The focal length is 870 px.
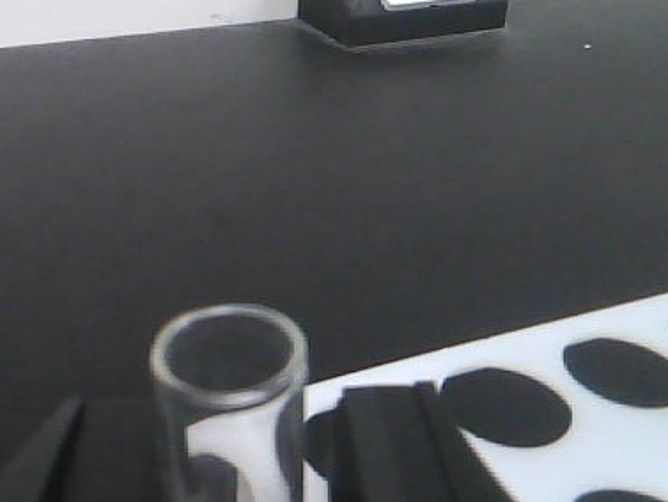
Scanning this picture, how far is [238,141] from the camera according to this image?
19.78 inches

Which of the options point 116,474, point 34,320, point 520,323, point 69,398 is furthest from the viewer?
point 520,323

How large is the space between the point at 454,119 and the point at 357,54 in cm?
13.5

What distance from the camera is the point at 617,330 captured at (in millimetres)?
191

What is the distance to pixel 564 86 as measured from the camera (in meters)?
0.61

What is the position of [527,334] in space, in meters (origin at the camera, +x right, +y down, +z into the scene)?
(0.040, 0.017, 0.187)

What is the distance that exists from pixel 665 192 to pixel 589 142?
67 mm

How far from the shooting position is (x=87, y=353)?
0.32 m

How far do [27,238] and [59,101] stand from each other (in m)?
0.17

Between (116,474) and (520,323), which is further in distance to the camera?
(520,323)

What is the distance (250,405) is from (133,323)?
0.26 meters

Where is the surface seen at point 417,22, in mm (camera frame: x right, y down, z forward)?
(64, -177, 682)

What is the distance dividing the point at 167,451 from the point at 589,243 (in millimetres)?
355

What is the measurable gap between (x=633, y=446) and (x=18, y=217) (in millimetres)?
323

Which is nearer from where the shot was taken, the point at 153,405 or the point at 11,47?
the point at 153,405

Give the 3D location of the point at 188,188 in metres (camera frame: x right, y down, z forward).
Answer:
(-0.075, -0.032, 0.445)

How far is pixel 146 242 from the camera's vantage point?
397mm

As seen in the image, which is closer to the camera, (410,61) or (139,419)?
(139,419)

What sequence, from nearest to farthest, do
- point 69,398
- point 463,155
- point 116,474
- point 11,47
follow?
1. point 116,474
2. point 69,398
3. point 463,155
4. point 11,47

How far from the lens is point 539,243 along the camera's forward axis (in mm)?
420

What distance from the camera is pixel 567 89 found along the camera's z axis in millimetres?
609

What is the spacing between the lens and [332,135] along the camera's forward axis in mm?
519

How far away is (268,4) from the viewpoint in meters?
0.71
